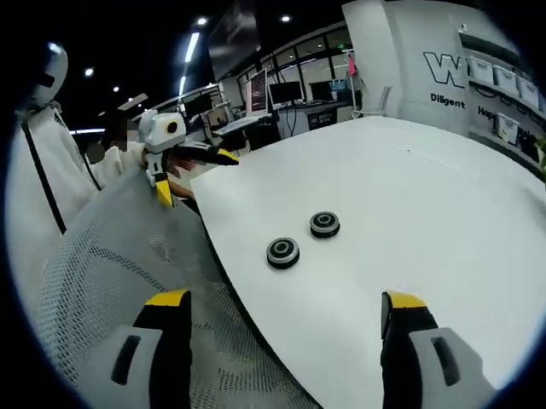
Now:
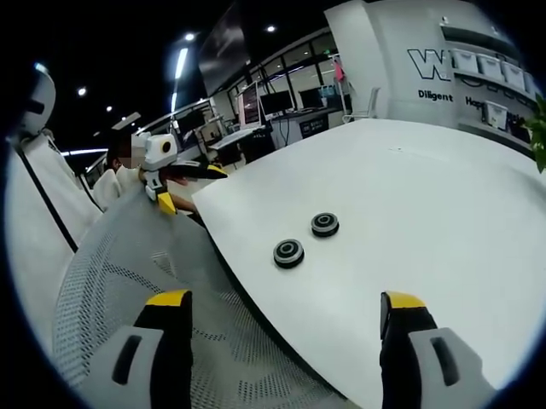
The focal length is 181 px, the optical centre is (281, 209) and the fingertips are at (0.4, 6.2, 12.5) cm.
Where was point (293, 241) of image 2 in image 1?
[289, 240]
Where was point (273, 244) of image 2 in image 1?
[267, 242]
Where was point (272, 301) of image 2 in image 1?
[263, 303]
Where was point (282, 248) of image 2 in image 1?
[277, 247]
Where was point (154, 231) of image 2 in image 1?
[149, 216]
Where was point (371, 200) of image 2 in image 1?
[374, 202]
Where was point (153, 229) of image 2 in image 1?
[149, 214]
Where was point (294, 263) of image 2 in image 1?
[289, 264]
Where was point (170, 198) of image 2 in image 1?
[168, 187]
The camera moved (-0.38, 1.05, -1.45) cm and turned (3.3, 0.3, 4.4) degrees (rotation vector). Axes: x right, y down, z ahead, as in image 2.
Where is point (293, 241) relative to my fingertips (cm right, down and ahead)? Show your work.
In image 1: (289, 240)
Lens distortion: small
Corrected for the turn = (289, 240) rotated by (-3.3, -0.3, -4.4) degrees = (291, 250)
Parallax in y = 250 − 241 = 9 px, too small to triangulate
Estimated depth ≈ 25.4 cm
Right of the camera ≈ 1.8 cm
Down from the camera ≈ 4.6 cm
From the fingertips = (right, down, depth) − fingertips = (1.8, 4.6, 25.4) − (0.4, 6.2, 12.5) = (1.4, -1.6, 12.9) cm
Is that point where the fingertips would close? no
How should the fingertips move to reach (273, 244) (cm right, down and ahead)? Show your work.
In image 1: (267, 242)
Lens distortion: too large to triangulate
Estimated depth ≈ 28.7 cm
Right of the camera ≈ -1.3 cm
Down from the camera ≈ 5.7 cm
From the fingertips = (right, down, depth) − fingertips = (-1.3, 5.7, 28.7) − (0.4, 6.2, 12.5) = (-1.7, -0.5, 16.2) cm
Is that point where the fingertips would close? no
